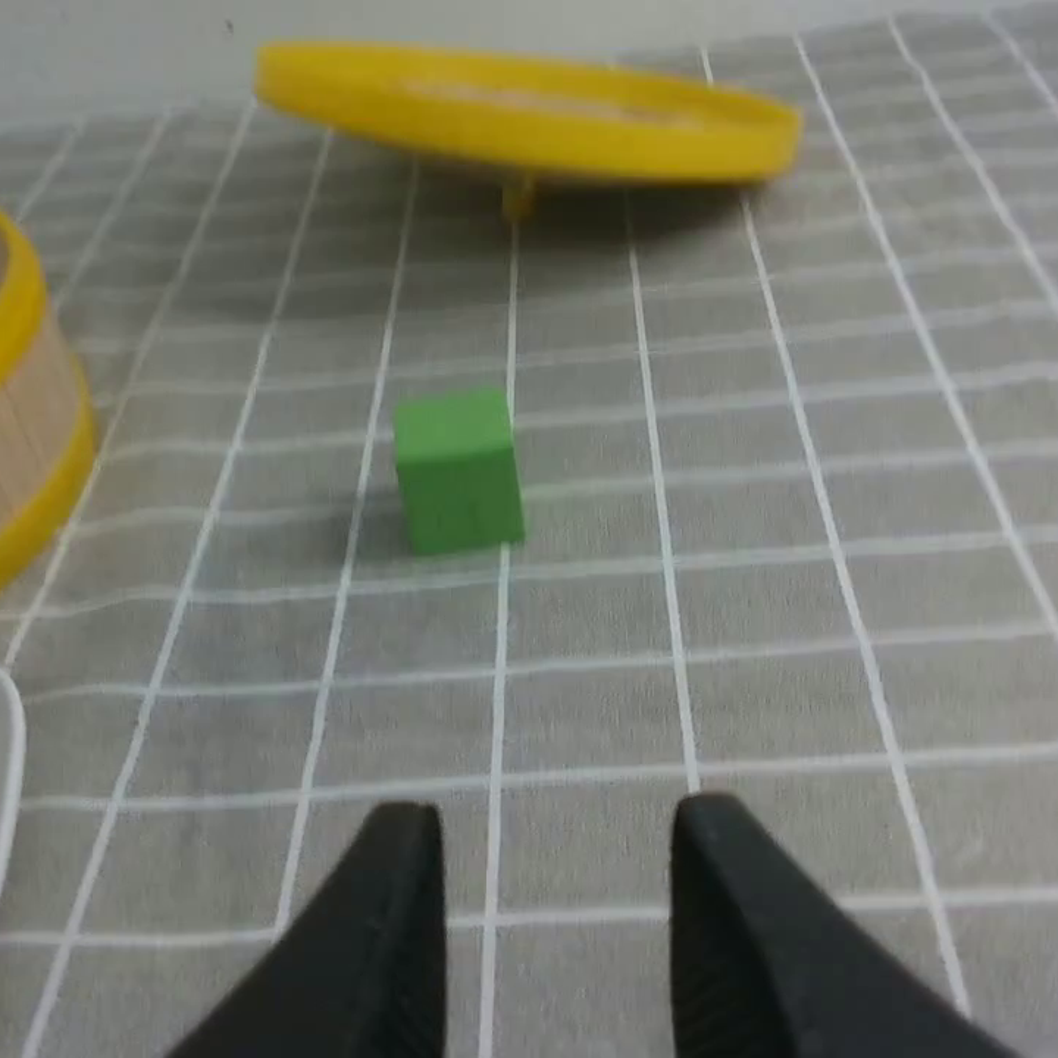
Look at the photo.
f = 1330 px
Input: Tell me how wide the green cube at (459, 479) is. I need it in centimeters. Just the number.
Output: 3.4
